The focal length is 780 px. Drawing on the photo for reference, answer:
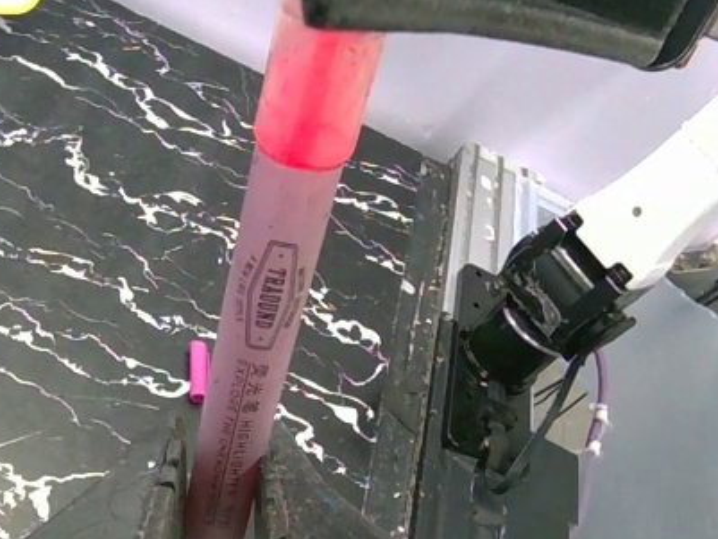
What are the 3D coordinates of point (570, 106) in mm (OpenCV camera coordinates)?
(201, -157, 813)

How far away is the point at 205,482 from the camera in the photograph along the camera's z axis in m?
0.118

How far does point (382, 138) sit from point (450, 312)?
0.703ft

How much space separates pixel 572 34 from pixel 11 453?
39.8 cm

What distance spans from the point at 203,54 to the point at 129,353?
0.366 m

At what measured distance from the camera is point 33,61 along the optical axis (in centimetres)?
62.7

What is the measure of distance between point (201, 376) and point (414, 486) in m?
0.166

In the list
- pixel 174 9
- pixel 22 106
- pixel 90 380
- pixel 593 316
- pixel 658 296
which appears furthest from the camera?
pixel 658 296

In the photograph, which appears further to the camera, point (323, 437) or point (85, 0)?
point (85, 0)

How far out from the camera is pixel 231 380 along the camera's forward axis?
108mm

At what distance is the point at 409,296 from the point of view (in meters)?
0.660

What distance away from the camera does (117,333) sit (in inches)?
19.40

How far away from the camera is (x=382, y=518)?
0.504 metres

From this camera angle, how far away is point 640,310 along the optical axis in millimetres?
808

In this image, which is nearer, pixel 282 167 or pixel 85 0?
pixel 282 167

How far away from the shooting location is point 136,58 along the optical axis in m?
0.696

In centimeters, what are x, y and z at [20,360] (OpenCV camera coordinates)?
(-20.6, 5.5, 44.6)

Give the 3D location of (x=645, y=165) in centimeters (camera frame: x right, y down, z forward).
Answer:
(17.2, -6.2, 51.4)

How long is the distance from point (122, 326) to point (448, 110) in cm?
45.0

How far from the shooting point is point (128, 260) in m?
0.539

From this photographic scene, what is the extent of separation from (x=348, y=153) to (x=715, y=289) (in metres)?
0.866

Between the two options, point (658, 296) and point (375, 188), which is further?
point (658, 296)

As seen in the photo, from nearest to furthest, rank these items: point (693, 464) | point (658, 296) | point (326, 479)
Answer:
point (326, 479) < point (693, 464) < point (658, 296)
